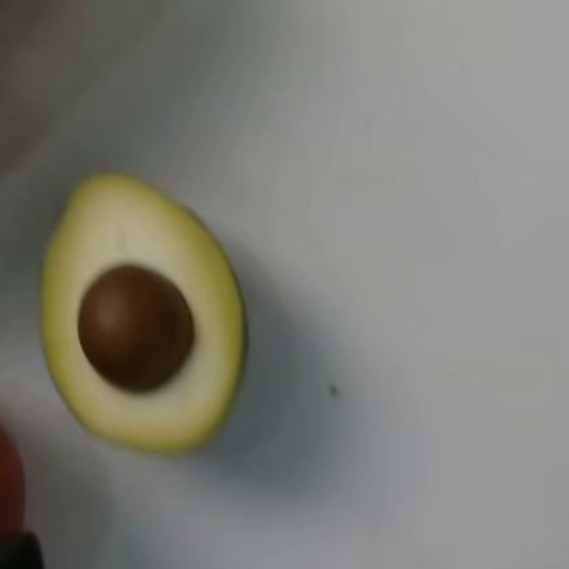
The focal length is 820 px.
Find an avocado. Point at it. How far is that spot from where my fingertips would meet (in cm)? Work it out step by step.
Where the fingertips would meet: pixel (381, 541), depth: about 12.0 cm
Avocado: pixel (141, 302), depth: about 23.4 cm
Ahead = object depth - fingertip depth = 23.4 - 12.0 = 11.4 cm
Right of the fingertips: about -6.4 cm
Down from the fingertips: about -3.9 cm
Total distance = sqrt(ahead^2 + right^2 + down^2) = sqrt(11.4^2 + (-6.4)^2 + (-3.9)^2) = 13.6 cm
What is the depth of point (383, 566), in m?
0.282
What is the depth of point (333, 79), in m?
0.295
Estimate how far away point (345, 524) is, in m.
0.282
